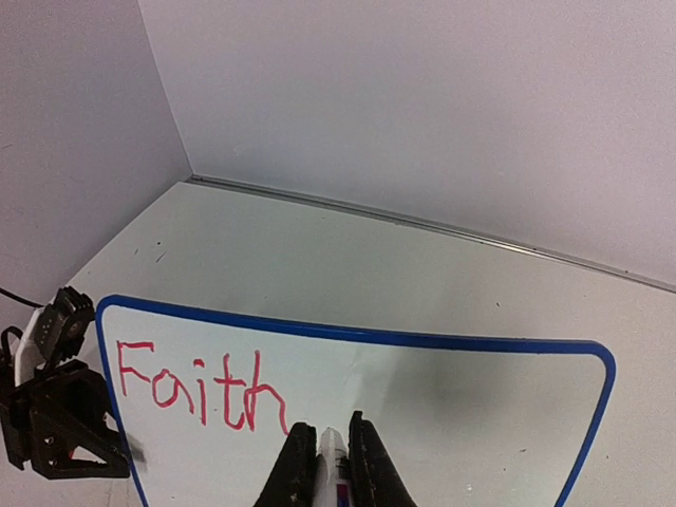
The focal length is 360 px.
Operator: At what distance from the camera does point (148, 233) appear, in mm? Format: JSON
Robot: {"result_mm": 597}
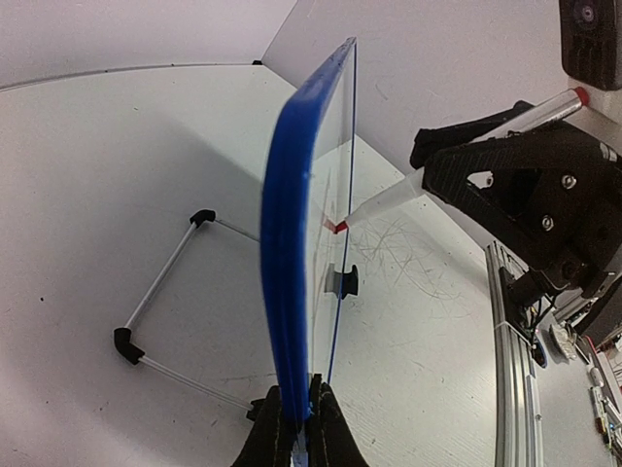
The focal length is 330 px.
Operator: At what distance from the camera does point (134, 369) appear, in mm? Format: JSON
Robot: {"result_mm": 179}
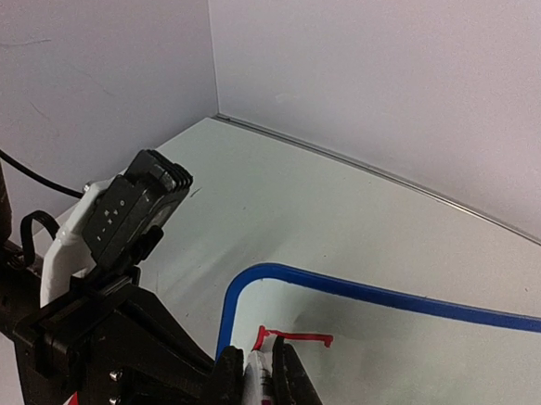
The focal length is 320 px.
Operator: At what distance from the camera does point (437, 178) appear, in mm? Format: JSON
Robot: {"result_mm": 475}
